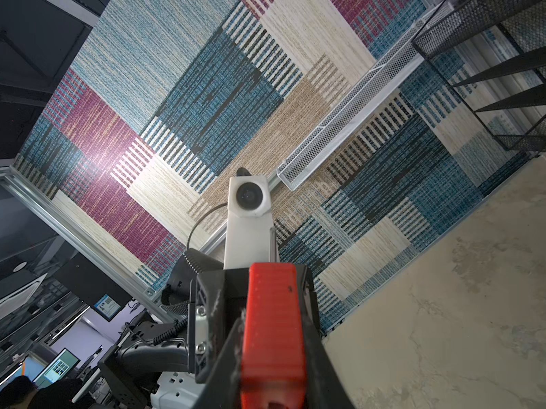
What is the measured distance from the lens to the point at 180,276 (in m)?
0.262

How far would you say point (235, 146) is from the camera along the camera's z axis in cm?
60.1

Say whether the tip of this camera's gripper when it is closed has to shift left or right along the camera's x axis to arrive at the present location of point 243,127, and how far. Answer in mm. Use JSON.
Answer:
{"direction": "left", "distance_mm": 75}

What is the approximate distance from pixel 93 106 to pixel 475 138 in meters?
0.972

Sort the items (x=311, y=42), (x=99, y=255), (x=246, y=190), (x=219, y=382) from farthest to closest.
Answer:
(x=99, y=255), (x=311, y=42), (x=246, y=190), (x=219, y=382)

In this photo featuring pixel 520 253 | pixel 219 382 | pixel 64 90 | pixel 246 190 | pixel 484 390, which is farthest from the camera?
pixel 64 90

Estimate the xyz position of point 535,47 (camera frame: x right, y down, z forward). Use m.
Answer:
(0.481, -0.270, 0.419)

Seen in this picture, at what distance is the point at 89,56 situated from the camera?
559mm

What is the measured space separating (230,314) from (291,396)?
0.118 metres

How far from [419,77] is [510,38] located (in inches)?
6.05

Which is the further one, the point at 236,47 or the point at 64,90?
the point at 64,90

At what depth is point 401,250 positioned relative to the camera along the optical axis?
2.138 feet

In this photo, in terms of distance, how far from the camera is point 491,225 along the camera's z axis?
0.490m

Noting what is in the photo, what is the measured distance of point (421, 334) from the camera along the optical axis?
449 mm

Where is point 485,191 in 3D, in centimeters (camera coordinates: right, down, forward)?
(55.8, -3.3, 60.6)

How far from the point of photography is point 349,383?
1.622ft

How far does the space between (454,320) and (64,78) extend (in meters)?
0.998

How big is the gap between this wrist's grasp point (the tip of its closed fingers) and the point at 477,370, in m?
0.441

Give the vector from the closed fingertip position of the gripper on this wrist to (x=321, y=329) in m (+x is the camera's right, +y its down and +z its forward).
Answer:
(0.153, 0.312, 0.626)

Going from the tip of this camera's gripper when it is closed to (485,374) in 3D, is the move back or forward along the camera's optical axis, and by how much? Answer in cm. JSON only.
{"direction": "forward", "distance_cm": 24.5}

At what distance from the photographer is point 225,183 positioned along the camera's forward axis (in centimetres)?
62.6

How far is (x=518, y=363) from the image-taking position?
12.65 inches

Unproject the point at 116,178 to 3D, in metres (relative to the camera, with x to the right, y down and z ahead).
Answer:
(-0.429, -0.069, 0.631)

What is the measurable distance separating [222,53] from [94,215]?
21.52 inches

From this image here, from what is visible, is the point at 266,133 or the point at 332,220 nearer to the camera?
the point at 266,133

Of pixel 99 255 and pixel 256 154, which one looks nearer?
pixel 256 154

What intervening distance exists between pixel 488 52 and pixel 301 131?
17.04 inches
